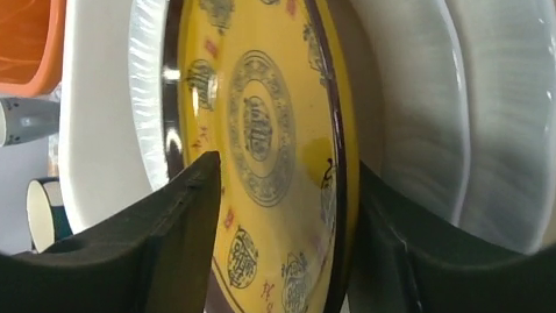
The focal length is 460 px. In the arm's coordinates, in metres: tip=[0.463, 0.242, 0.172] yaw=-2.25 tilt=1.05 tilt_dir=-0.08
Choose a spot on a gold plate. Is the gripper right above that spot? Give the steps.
Gold plate: at (256, 92)
Spot straight below the gripper: (277, 161)
Error right in the image ≈ -0.006 m
Error up in the image ≈ 0.022 m
Image right, in the arm's axes = (cos(yaw), sin(yaw)) = (cos(-2.25), sin(-2.25)) = (-0.628, -0.778)
Image up, in the arm's axes = (-sin(yaw), cos(yaw)) = (0.778, -0.628)
Move = error right × image right + error up × image up = -0.006 × (-0.628, -0.778) + 0.022 × (0.778, -0.628) = (0.021, -0.009) m
New position = tip + move = (0.463, 0.242) + (0.021, -0.009) = (0.484, 0.233) m
Distance to move = √(0.021² + (-0.009)²) = 0.023 m
Lined up (within 0.02 m)? 0.023 ≥ 0.02, so no
